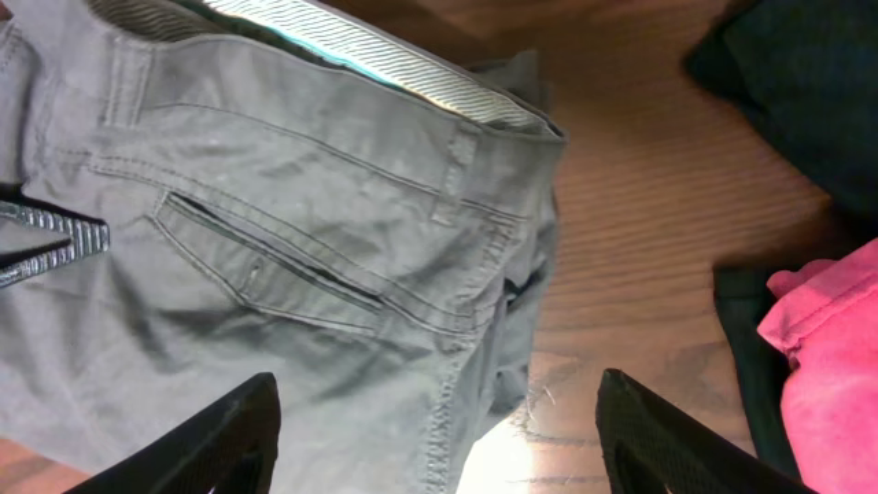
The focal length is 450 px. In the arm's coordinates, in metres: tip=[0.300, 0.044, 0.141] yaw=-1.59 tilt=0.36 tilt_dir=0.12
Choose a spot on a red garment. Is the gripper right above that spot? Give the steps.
Red garment: pixel (818, 327)
Spot straight below the gripper: (450, 294)
Error right in the picture: about 0.168 m
Error up in the picture: about -0.008 m
Picture right, in the arm's axes = (cos(yaw), sin(yaw)) = (cos(-1.59), sin(-1.59)) = (-0.019, -1.000)
Picture up, in the arm's axes = (-sin(yaw), cos(yaw)) = (1.000, -0.019)
Move = error right * picture right + error up * picture up = 0.168 * (-0.019, -1.000) + (-0.008) * (1.000, -0.019) = (-0.011, -0.168) m
New position = tip + move = (0.300, 0.044) + (-0.011, -0.168) = (0.289, -0.124) m
Length of the move = sqrt((-0.011)^2 + (-0.168)^2) = 0.168 m
Lined up (within 0.02 m)? 0.168 >= 0.02, so no
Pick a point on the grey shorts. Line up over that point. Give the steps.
Grey shorts: pixel (327, 213)
Spot straight below the gripper: (450, 294)
Error right in the picture: about -0.066 m
Error up in the picture: about 0.042 m
Picture right, in the arm's axes = (cos(yaw), sin(yaw)) = (cos(-1.59), sin(-1.59)) = (-0.019, -1.000)
Picture up, in the arm's axes = (-sin(yaw), cos(yaw)) = (1.000, -0.019)
Move = error right * picture right + error up * picture up = -0.066 * (-0.019, -1.000) + 0.042 * (1.000, -0.019) = (0.043, 0.065) m
New position = tip + move = (0.300, 0.044) + (0.043, 0.065) = (0.343, 0.109) m
Length of the move = sqrt(0.043^2 + 0.065^2) = 0.078 m
Already lined up (within 0.02 m)? 0.078 >= 0.02, so no
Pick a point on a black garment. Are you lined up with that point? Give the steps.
Black garment: pixel (785, 61)
Spot straight below the gripper: (450, 294)
Error right in the picture: about 0.159 m
Error up in the picture: about 0.116 m
Picture right, in the arm's axes = (cos(yaw), sin(yaw)) = (cos(-1.59), sin(-1.59)) = (-0.019, -1.000)
Picture up, in the arm's axes = (-sin(yaw), cos(yaw)) = (1.000, -0.019)
Move = error right * picture right + error up * picture up = 0.159 * (-0.019, -1.000) + 0.116 * (1.000, -0.019) = (0.113, -0.161) m
New position = tip + move = (0.300, 0.044) + (0.113, -0.161) = (0.413, -0.117) m
Length of the move = sqrt(0.113^2 + (-0.161)^2) = 0.197 m
Lined up (within 0.02 m)? 0.197 >= 0.02, so no
